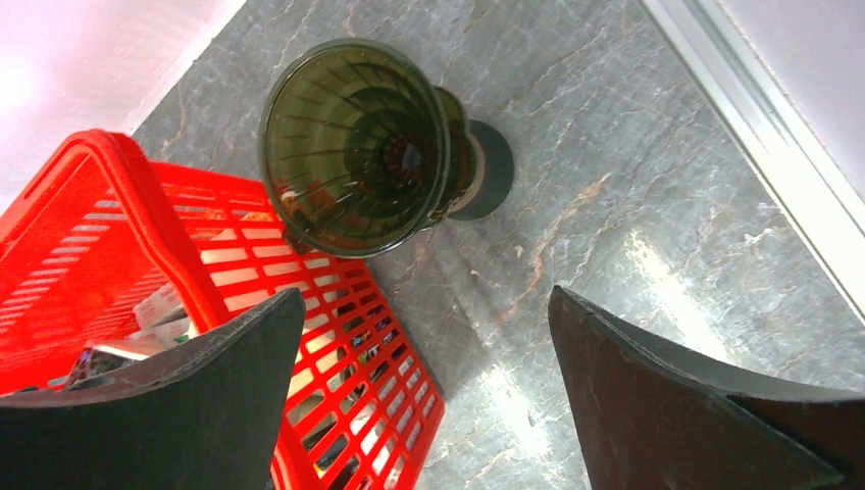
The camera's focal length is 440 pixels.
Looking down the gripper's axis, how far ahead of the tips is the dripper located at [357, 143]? 138 mm
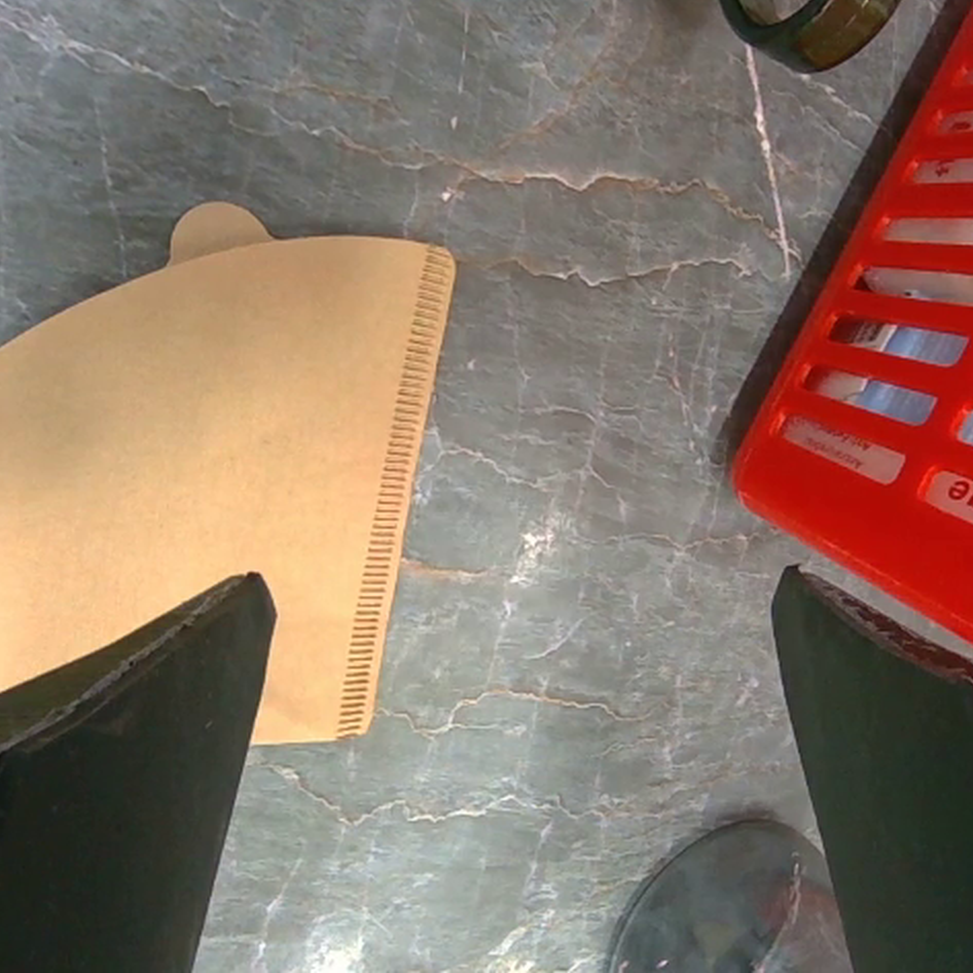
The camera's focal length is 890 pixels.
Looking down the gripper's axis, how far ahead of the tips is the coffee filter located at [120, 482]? 28 mm
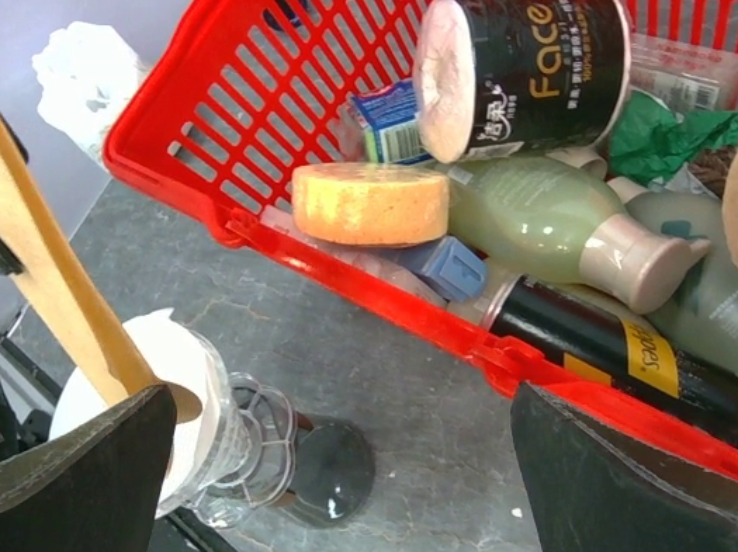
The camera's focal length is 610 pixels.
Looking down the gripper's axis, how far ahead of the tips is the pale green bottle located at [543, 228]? 206 mm
